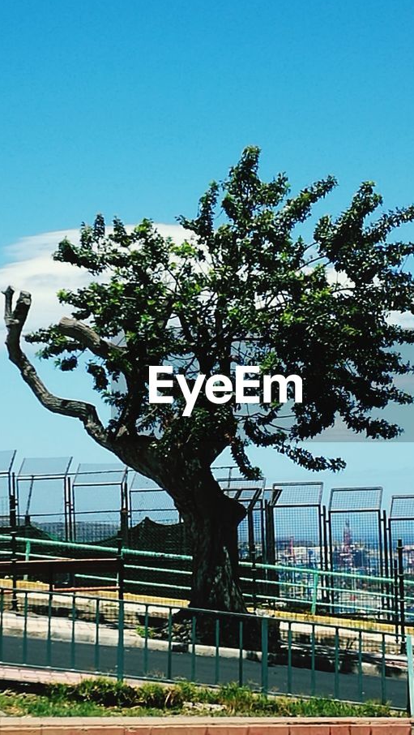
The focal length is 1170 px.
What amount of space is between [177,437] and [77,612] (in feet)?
11.5

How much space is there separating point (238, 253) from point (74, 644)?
29.8 feet

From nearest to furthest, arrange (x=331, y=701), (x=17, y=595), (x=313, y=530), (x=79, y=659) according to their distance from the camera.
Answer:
(x=331, y=701) < (x=79, y=659) < (x=17, y=595) < (x=313, y=530)

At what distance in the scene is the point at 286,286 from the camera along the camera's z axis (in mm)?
21034

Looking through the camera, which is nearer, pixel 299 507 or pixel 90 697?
pixel 90 697

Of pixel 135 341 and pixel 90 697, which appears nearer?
pixel 90 697

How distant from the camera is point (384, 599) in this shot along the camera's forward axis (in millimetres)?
23742

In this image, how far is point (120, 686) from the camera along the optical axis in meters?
13.4

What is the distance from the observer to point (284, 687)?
15456 millimetres

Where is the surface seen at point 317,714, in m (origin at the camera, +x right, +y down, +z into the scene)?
(1.16, 3.61, 12.18)

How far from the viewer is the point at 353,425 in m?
22.3

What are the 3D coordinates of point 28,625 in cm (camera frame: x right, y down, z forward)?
(-263, 380, 1727)

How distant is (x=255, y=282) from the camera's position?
2108cm

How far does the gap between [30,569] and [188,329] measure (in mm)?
5208

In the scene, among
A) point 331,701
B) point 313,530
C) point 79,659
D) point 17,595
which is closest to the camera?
point 331,701

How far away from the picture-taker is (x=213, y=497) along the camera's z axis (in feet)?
71.1

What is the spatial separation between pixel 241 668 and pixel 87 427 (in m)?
8.79

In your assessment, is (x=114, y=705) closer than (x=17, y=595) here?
Yes

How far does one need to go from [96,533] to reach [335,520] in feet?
18.4

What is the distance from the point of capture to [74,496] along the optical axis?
90.7ft

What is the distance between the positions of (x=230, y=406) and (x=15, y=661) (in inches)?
291

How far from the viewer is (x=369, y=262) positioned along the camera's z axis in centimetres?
2165

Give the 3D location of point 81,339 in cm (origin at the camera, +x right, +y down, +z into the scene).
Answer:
(-237, -53, 2218)
